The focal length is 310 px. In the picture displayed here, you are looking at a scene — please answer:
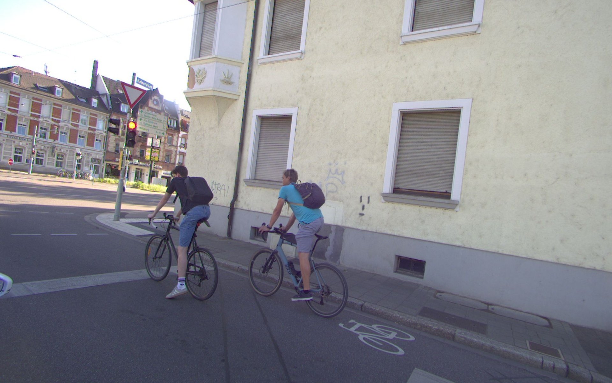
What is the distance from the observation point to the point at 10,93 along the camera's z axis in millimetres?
43482

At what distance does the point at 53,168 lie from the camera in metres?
48.5

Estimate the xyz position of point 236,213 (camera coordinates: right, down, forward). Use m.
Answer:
(-2.00, 0.37, 8.94)

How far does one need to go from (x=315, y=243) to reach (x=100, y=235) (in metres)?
6.24

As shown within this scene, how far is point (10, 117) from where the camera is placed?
43.8m

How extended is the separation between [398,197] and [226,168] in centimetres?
520

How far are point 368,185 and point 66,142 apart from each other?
58796 mm

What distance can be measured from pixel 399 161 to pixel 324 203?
3.20 meters

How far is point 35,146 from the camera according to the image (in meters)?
46.4

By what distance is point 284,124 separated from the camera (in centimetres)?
851

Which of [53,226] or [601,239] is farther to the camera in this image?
[53,226]

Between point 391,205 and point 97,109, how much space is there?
60530 millimetres

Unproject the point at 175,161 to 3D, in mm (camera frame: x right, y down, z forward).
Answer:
(-27763, -7704, 66217)

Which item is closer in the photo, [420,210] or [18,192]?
[420,210]

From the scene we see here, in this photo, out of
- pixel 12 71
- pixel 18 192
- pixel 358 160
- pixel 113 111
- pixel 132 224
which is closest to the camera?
pixel 358 160

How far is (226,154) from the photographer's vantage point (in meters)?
9.37

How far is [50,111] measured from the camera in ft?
156

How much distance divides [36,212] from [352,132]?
1018 centimetres

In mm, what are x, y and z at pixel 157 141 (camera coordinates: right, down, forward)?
(-15953, -6026, 33547)

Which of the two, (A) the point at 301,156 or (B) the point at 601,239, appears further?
(A) the point at 301,156

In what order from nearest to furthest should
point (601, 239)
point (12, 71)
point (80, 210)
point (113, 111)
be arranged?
1. point (601, 239)
2. point (80, 210)
3. point (12, 71)
4. point (113, 111)

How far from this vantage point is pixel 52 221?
8.83 metres

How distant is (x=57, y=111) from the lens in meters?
48.2
